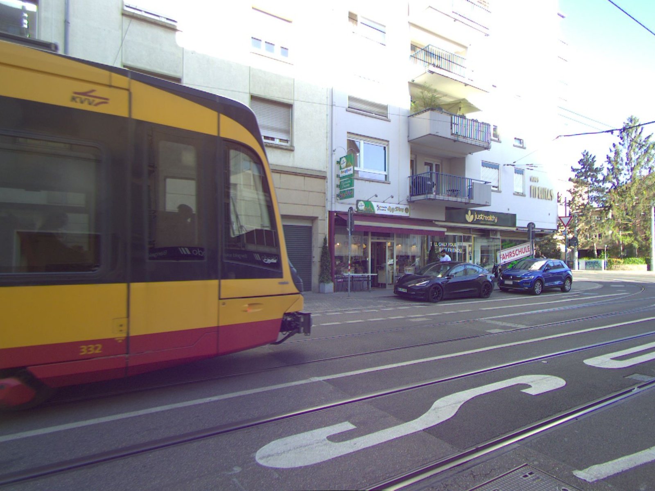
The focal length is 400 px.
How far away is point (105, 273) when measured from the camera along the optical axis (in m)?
3.94

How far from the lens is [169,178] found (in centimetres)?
430

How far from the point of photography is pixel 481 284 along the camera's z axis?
16.2 m

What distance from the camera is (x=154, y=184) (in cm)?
425

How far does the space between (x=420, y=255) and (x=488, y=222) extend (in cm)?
511

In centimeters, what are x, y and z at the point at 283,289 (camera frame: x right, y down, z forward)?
(-55, 53, 512)

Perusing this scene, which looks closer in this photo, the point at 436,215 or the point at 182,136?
the point at 182,136

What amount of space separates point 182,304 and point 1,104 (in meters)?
2.23

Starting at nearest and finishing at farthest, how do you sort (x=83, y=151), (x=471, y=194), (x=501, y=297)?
(x=83, y=151)
(x=501, y=297)
(x=471, y=194)

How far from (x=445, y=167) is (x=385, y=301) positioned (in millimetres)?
11183

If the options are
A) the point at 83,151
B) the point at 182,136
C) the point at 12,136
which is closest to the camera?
the point at 12,136

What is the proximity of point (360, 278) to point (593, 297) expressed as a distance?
8.93 meters

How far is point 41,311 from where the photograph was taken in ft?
12.1

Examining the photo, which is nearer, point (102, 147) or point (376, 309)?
point (102, 147)

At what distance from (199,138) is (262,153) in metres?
0.81

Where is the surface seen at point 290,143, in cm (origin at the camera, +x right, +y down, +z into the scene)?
(-47, -126, 519)

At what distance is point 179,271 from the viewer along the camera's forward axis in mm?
4311

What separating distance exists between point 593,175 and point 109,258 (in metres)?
66.2

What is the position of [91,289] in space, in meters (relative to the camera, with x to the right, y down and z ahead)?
(-2.20, 0.40, 3.87)

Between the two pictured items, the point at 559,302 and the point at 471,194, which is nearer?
the point at 559,302

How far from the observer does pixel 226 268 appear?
463 centimetres

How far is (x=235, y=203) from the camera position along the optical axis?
4.81 meters

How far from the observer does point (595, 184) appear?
185ft
